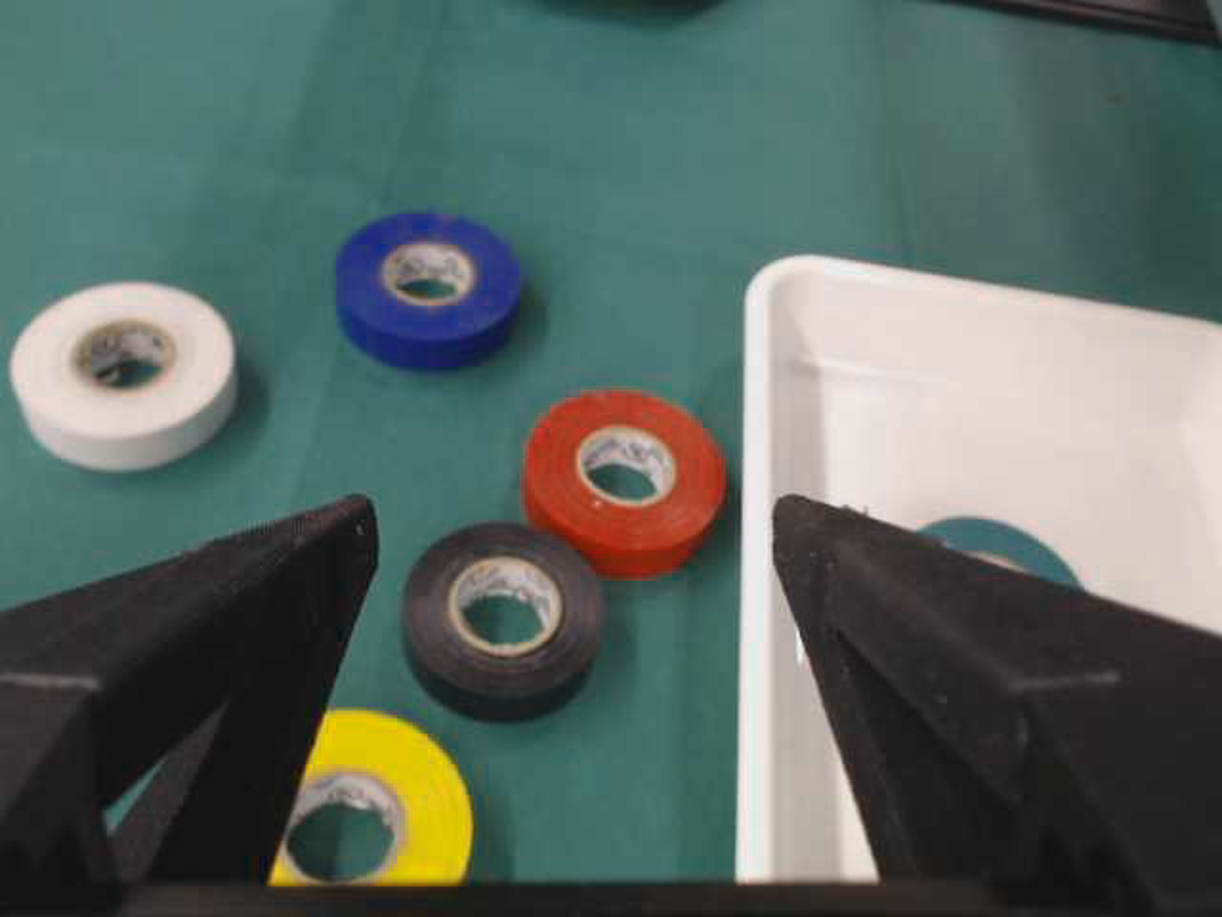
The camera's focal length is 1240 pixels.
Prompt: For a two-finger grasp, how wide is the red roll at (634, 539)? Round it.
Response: I'd say 0.07 metres.

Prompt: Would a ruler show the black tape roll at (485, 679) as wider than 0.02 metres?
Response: Yes.

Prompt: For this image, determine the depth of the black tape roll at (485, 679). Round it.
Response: 0.38 metres or so.

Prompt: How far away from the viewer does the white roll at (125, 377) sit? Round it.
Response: Depth: 0.45 metres.

